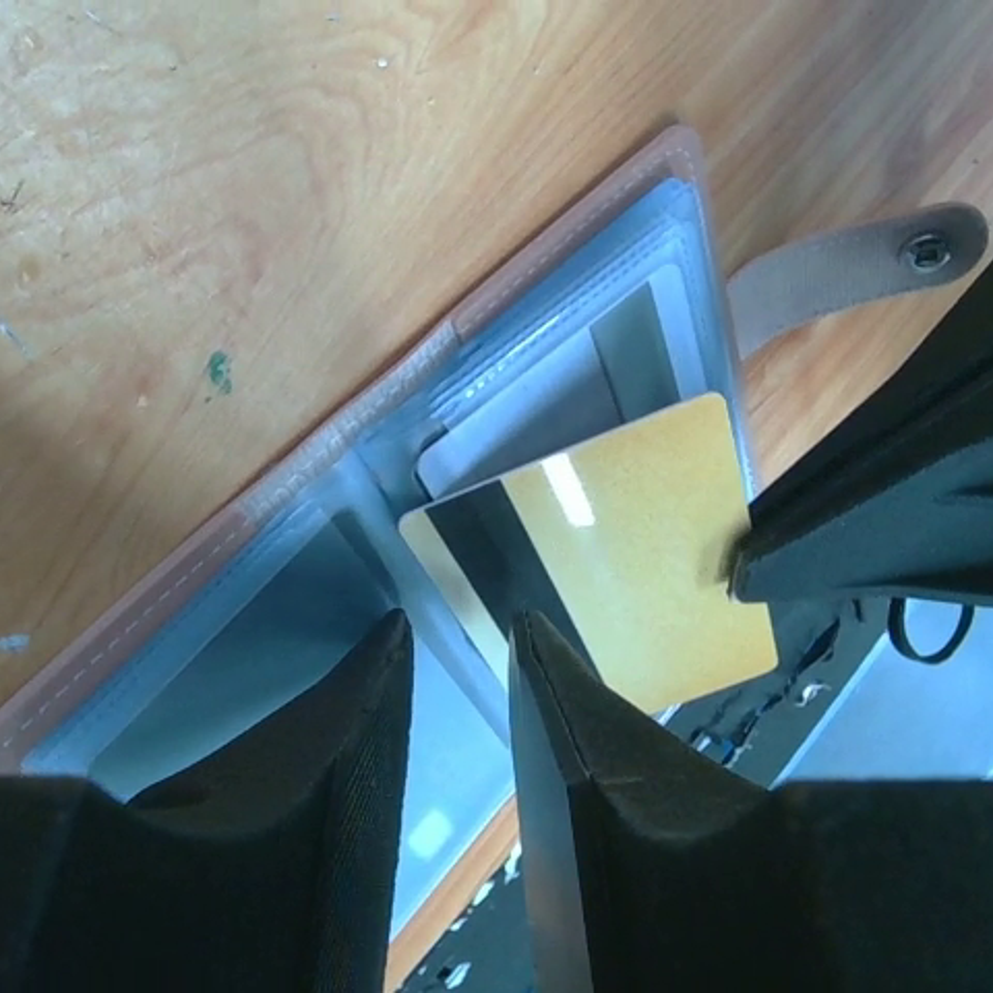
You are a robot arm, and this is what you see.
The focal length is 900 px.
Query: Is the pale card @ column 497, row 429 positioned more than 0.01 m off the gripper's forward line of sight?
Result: Yes
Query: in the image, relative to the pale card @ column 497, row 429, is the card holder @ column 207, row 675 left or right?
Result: Left
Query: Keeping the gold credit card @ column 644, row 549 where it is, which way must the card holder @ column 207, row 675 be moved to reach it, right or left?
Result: Right
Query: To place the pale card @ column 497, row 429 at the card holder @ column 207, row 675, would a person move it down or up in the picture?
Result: Down
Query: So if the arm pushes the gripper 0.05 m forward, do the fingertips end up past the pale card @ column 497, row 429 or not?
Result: Yes
